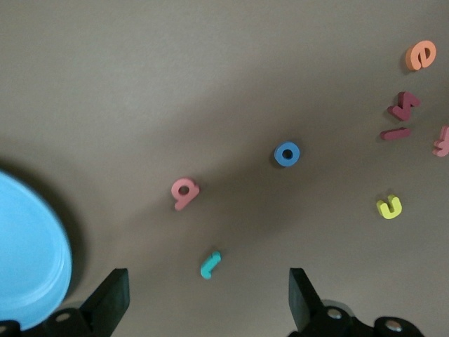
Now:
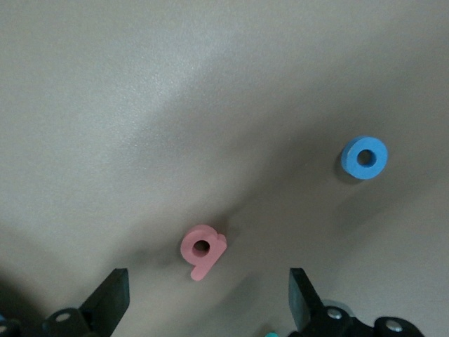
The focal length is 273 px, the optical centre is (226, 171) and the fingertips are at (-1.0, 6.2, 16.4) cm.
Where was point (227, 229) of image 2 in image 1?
[201, 182]
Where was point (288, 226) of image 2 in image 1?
[239, 187]
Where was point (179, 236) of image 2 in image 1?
[172, 181]
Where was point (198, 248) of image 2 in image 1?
[182, 190]
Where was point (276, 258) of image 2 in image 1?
[231, 206]
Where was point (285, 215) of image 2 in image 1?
[238, 180]
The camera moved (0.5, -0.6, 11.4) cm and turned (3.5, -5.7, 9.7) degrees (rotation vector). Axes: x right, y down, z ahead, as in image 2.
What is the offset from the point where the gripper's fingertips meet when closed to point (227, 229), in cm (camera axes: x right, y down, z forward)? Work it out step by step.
In image 1: (201, 182)
Lens distortion: small
Corrected for the turn = (201, 182) rotated by (-3.5, 5.7, -9.7) degrees = (232, 200)
Parallax in y = 200 - 229 = -29 px
Pixels from centre = 200 - 171 = 29 px
Depth = (focal length * move down - pixels from centre * move ahead) / parallax = (273 * (-0.6) - 29 * 11.4) / (-29) = (-163.8 - 330.6) / (-29) = -494.4 / (-29) = 17.0 cm
Right of the camera = (x - centre x) * depth / focal length = (227 - 226) * 17.0 / 273 = 0.1 cm
Down from the camera = (y - centre y) * depth / focal length = (229 - 171) * 17.0 / 273 = 3.6 cm
From the fingertips = (right, down, depth) - fingertips = (0.1, 3.6, 17.0) - (-1.0, 6.2, 16.4) = (1.1, -2.6, 0.6) cm
Between the fingers? no
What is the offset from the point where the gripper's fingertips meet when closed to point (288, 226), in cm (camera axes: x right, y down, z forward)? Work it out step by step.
In image 1: (239, 187)
Lens distortion: small
Corrected for the turn = (239, 187) rotated by (-3.5, 5.7, -9.7) degrees = (270, 199)
Parallax in y = 199 - 226 = -27 px
Pixels from centre = 199 - 171 = 28 px
Depth = (focal length * move down - pixels from centre * move ahead) / parallax = (273 * (-0.6) - 28 * 11.4) / (-27) = (-163.8 - 319.2) / (-27) = -483 / (-27) = 17.9 cm
Right of the camera = (x - centre x) * depth / focal length = (288 - 226) * 17.9 / 273 = 4.1 cm
Down from the camera = (y - centre y) * depth / focal length = (226 - 171) * 17.9 / 273 = 3.6 cm
From the fingertips = (right, down, depth) - fingertips = (4.1, 3.6, 17.9) - (-1.0, 6.2, 16.4) = (5.1, -2.6, 1.5) cm
Between the fingers? no
